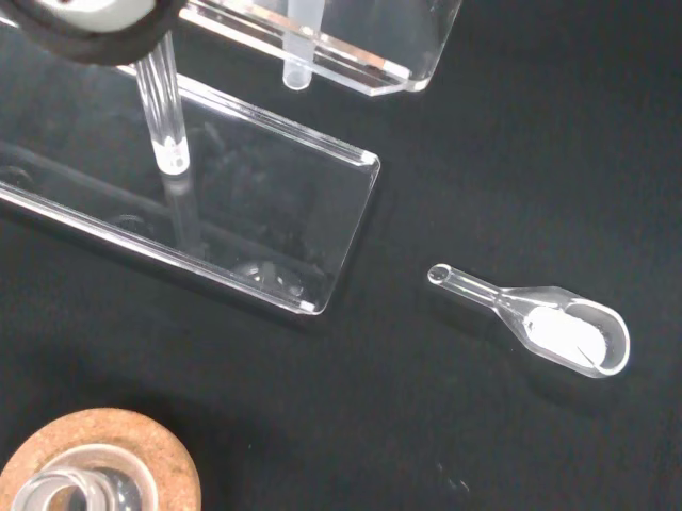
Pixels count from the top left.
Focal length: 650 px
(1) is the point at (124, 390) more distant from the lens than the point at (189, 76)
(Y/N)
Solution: N.
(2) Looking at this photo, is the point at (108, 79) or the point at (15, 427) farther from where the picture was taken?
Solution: The point at (108, 79).
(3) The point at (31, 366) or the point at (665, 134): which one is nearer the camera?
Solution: The point at (31, 366).
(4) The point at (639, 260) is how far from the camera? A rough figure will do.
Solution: Around 14 inches.
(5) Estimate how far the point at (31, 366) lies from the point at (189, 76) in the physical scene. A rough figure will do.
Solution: Around 7 inches.
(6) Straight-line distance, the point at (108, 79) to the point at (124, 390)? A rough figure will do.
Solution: Around 6 inches.
